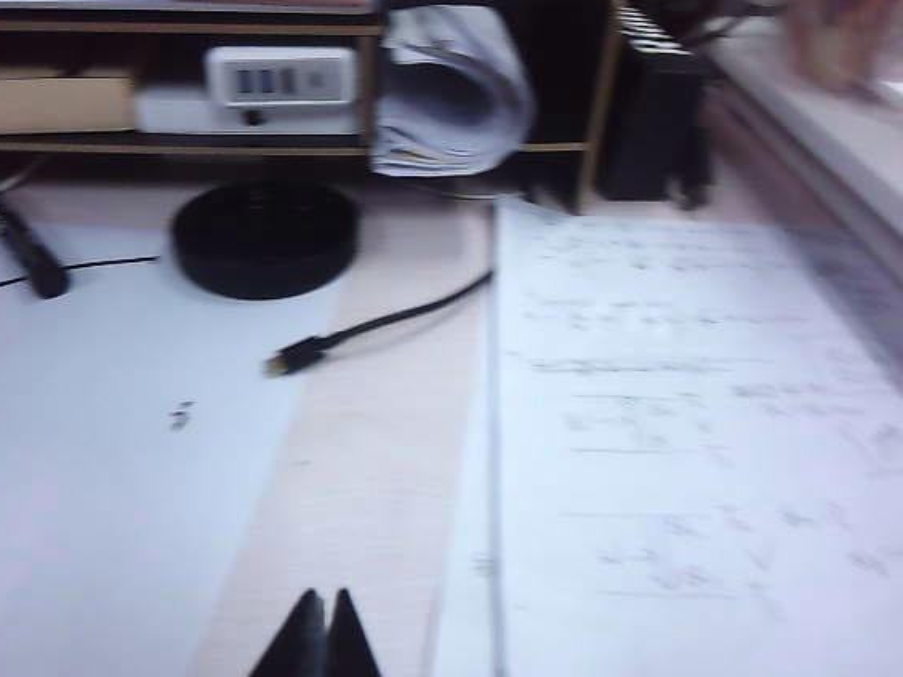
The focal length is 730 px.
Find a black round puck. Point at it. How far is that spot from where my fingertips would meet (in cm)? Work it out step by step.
Where the fingertips would meet: pixel (331, 599), depth: about 9.6 cm
Black round puck: pixel (250, 239), depth: about 39.3 cm
Ahead = object depth - fingertip depth = 39.3 - 9.6 = 29.7 cm
Right of the fingertips: about -7.2 cm
Down from the fingertips: about -7.9 cm
Total distance = sqrt(ahead^2 + right^2 + down^2) = sqrt(29.7^2 + (-7.2)^2 + (-7.9)^2) = 31.6 cm
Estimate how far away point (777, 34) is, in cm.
53.7
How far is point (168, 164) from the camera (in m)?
0.485
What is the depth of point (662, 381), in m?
0.315
